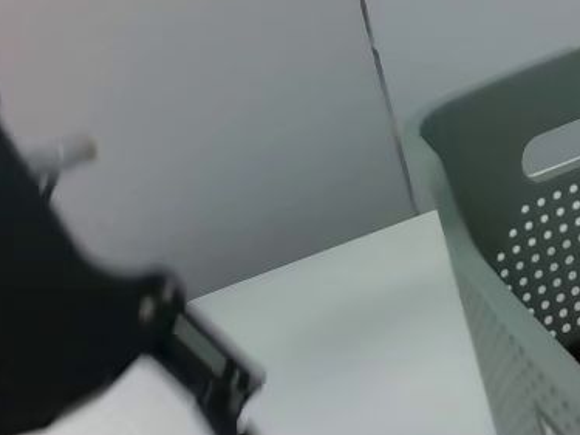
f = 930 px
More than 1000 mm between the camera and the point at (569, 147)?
no
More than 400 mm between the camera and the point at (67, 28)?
yes
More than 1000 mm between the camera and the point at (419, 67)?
no
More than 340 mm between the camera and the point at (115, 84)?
yes
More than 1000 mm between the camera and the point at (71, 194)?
no
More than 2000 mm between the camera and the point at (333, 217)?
no
